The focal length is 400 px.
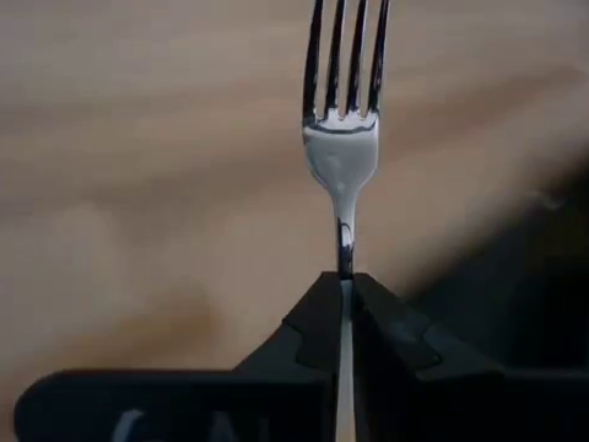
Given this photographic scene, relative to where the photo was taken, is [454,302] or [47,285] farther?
[454,302]

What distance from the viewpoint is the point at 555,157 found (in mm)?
334

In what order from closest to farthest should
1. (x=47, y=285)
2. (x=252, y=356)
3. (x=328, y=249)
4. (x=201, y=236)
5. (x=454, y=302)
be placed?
1. (x=252, y=356)
2. (x=47, y=285)
3. (x=201, y=236)
4. (x=328, y=249)
5. (x=454, y=302)

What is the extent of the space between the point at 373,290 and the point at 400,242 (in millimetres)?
138

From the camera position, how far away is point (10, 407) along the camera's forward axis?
12.5 cm

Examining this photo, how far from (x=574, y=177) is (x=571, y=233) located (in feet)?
0.197

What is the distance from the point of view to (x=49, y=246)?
5.43 inches

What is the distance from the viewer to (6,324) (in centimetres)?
12.9

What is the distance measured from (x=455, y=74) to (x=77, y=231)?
26.0 cm

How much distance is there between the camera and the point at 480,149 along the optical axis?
27.9cm

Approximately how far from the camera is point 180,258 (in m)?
0.160

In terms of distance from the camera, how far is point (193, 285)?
0.161m

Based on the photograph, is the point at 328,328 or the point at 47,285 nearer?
the point at 328,328

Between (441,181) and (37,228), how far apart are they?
0.706 ft

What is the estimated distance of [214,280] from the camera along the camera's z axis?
165 mm

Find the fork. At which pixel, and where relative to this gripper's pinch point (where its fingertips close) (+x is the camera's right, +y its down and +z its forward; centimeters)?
(345, 135), offset (0.0, -4.4, 0.1)

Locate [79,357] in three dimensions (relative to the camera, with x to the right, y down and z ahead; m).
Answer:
(-0.073, 0.047, 0.137)

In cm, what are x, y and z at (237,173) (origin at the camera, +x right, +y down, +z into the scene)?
(-2.5, -2.1, 17.9)
